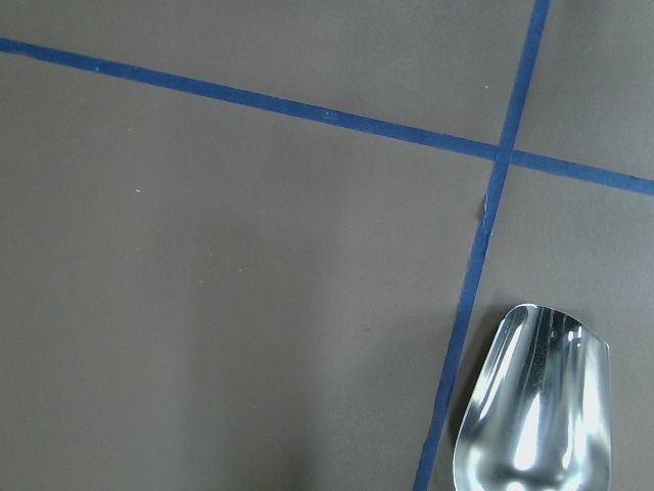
Q: Can you tell if the point at [378, 40] is more than 0.8m away from the camera? (Y/N)
A: N.
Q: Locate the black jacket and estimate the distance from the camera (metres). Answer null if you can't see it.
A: null
Q: How much is the distance from the point at [93, 274] to the point at [461, 243] in metres? Leave out the unit.
A: 0.260
Q: From this vantage point, how far off is the metal scoop near [535, 409] in metres? Leave out the unit. Answer null if you can't see it.
A: 0.310
